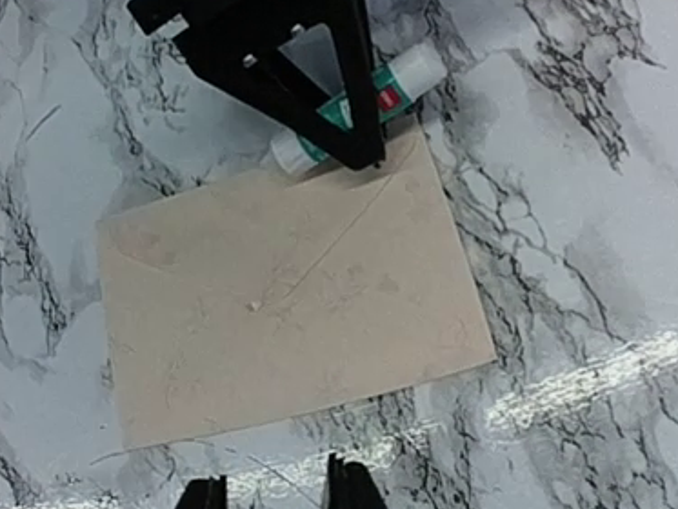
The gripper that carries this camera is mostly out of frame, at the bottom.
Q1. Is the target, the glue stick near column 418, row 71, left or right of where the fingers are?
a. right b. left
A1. a

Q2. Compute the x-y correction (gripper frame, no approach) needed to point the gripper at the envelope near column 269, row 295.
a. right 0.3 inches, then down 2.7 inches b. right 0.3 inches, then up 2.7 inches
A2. a

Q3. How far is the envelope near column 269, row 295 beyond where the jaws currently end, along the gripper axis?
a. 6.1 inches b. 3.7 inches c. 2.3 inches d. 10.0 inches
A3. a

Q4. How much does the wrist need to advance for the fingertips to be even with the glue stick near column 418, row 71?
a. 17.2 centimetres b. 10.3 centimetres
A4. a

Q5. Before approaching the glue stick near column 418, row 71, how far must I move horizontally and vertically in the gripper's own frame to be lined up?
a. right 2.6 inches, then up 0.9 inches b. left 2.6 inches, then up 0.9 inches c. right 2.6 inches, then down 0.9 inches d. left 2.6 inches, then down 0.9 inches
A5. a

